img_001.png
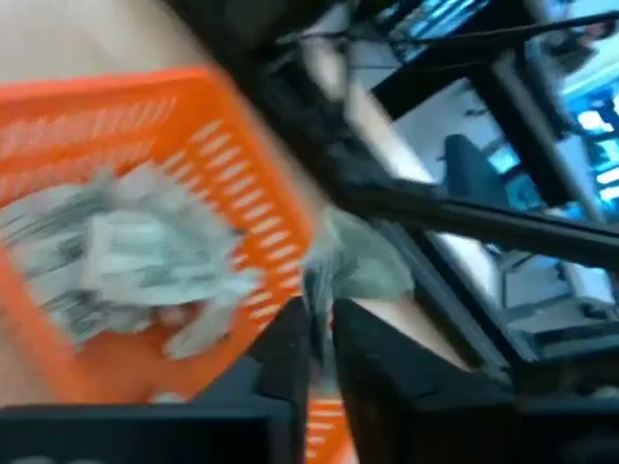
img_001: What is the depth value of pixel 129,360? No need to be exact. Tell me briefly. Around 155 millimeters.
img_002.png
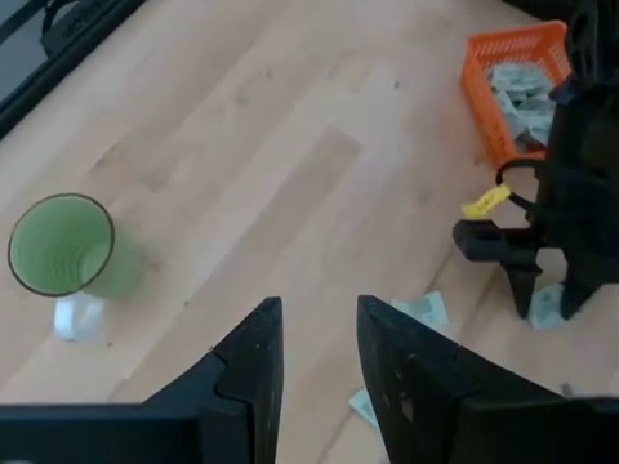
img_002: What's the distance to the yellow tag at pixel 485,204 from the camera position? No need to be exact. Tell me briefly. Around 412 millimeters.
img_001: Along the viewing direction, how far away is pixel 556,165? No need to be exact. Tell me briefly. About 819 millimeters.
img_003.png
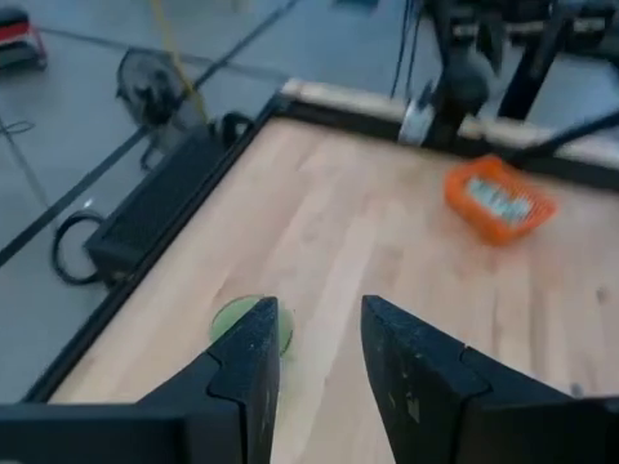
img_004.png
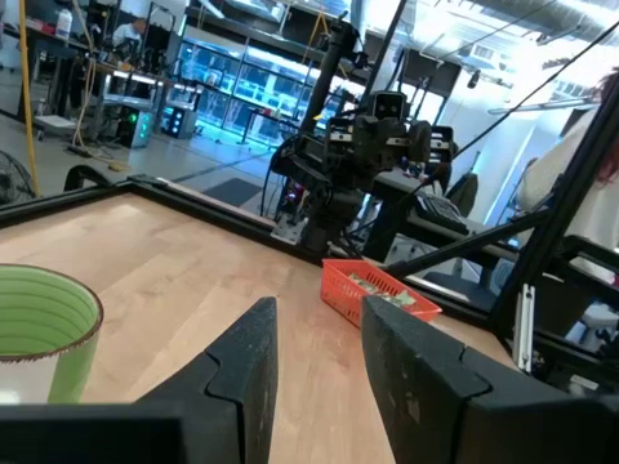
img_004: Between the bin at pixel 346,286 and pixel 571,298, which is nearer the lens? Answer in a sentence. The bin at pixel 346,286 sits closer.
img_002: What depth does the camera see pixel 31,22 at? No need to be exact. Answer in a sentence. It's 1554 millimeters away.
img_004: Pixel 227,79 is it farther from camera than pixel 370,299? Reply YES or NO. YES.
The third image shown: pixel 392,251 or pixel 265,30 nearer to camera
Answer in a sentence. I'd say pixel 392,251.
